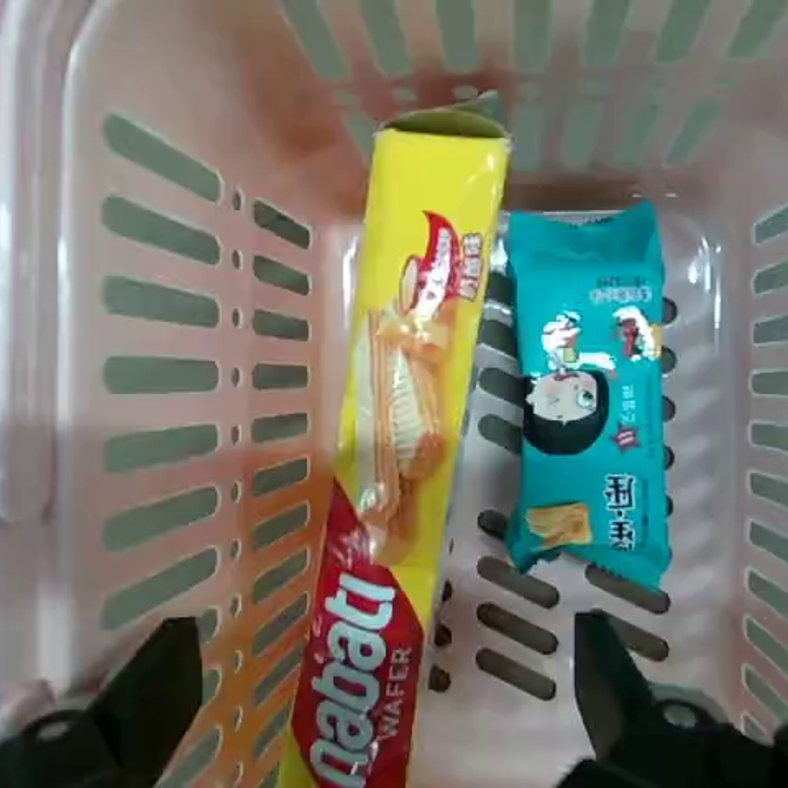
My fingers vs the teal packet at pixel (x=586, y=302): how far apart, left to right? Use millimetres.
60 mm to the right
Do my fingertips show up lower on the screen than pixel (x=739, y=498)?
yes
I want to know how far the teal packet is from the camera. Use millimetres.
206 mm
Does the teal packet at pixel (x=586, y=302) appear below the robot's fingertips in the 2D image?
no
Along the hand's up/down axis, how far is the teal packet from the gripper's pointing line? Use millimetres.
79 mm up
